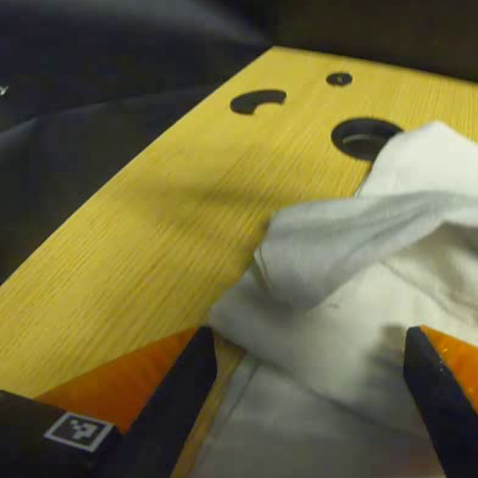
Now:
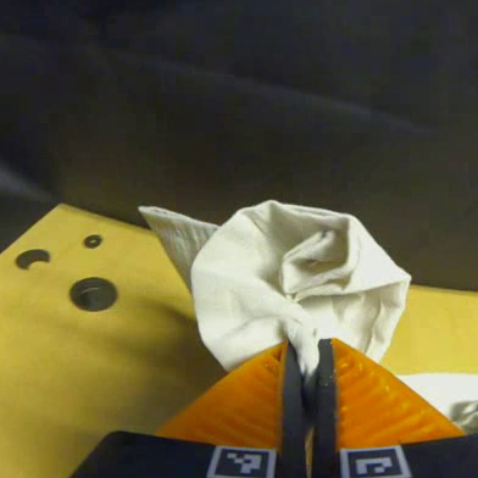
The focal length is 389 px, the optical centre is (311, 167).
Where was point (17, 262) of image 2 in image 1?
[232, 109]
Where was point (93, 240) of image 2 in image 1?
[339, 78]
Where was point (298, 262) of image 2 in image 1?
moved
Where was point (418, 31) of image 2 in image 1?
out of view
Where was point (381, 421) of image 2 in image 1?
on the gripper
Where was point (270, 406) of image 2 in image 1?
on the gripper
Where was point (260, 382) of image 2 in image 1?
on the gripper
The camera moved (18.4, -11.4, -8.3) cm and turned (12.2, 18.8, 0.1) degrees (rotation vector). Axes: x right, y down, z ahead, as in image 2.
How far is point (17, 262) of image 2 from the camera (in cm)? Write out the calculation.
In image 1: (232, 109)
Lens distortion: too large to triangulate
Estimated depth ≈ 35.0 cm
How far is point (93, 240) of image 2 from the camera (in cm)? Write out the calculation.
In image 1: (339, 78)
Lens distortion: too large to triangulate
Estimated depth ≈ 41.9 cm
